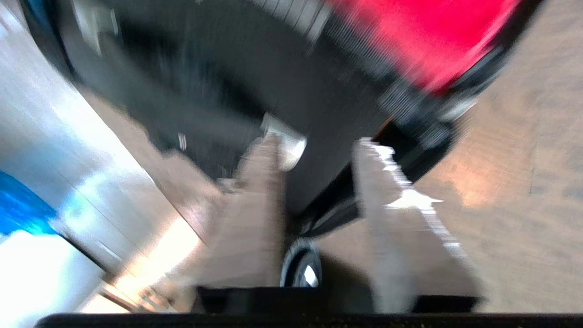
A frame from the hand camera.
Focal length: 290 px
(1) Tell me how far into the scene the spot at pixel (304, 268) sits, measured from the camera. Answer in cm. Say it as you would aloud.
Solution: Fifty-six centimetres.
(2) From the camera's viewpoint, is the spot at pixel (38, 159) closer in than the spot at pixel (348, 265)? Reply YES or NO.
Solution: NO.
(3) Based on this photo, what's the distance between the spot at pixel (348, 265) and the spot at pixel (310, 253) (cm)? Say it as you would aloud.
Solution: Seven centimetres.
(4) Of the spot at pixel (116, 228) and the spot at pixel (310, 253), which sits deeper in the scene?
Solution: The spot at pixel (116, 228).
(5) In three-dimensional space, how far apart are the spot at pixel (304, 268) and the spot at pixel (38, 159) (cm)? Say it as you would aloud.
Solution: One hundred three centimetres.
